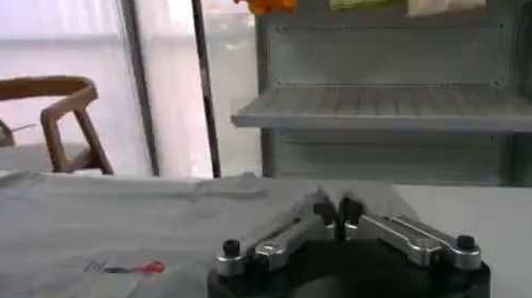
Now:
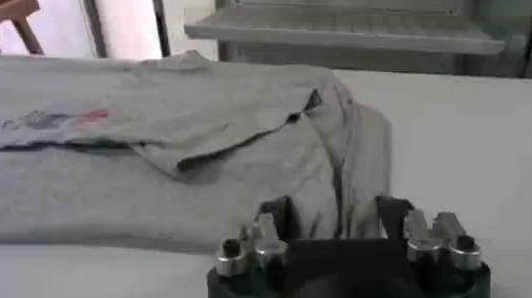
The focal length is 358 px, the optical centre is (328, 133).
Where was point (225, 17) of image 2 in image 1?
[268, 103]
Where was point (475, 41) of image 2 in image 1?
[531, 118]
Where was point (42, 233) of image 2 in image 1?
out of view
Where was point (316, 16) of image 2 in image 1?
[358, 97]
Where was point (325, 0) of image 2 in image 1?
[366, 78]
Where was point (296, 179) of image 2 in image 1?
out of view
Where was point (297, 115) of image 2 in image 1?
hidden
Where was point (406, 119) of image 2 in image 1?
[499, 268]
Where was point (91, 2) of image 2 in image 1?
[143, 88]
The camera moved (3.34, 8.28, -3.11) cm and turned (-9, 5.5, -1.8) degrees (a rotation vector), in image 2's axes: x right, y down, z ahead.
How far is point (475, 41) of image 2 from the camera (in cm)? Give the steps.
In image 1: (531, 118)
Lens distortion: small
Corrected for the turn = (531, 118) rotated by (9, -5.5, 1.8) degrees = (492, 69)
Parallax in y = 69 − 41 = 28 px
Pixels from centre = 69 − 133 = -64 px
Depth = (focal length × move down − pixels from centre × move ahead) ÷ parallax = (358 × 8.28 − (-64) × (-3.11)) ÷ 28 = (2964.24 − 199.04) ÷ 28 = 2765.2 ÷ 28 = 98.8 cm
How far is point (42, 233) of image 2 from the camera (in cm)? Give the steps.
In image 1: out of view, so can't triangulate
Depth ≈ 20.2 cm
